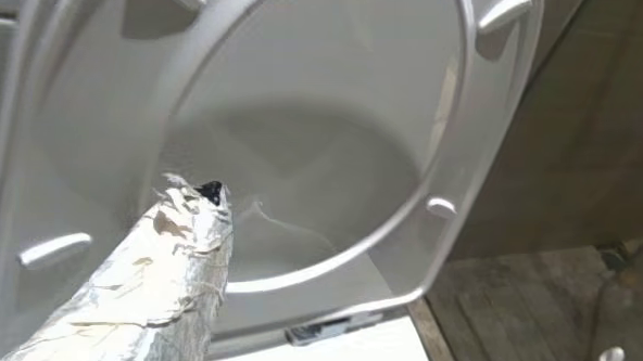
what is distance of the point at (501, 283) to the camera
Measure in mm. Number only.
1386
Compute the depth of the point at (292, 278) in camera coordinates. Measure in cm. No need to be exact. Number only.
62
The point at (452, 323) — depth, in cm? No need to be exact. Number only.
127
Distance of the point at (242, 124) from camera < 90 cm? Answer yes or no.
yes
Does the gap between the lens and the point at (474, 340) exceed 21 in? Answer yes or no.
yes
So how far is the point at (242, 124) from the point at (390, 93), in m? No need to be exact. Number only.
0.10
